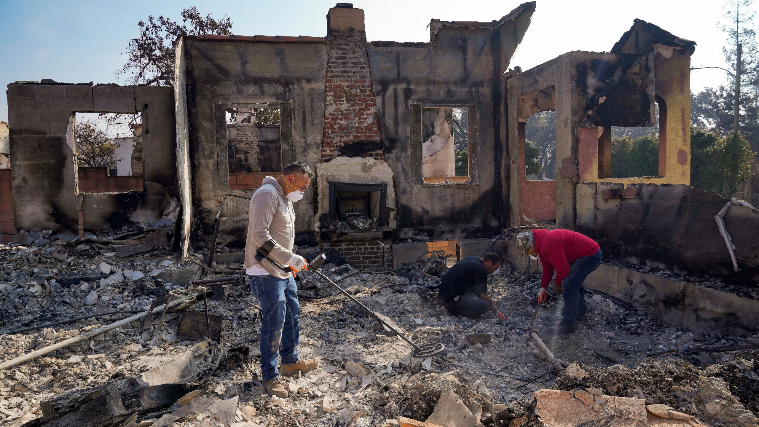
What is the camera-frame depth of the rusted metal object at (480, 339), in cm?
534.0
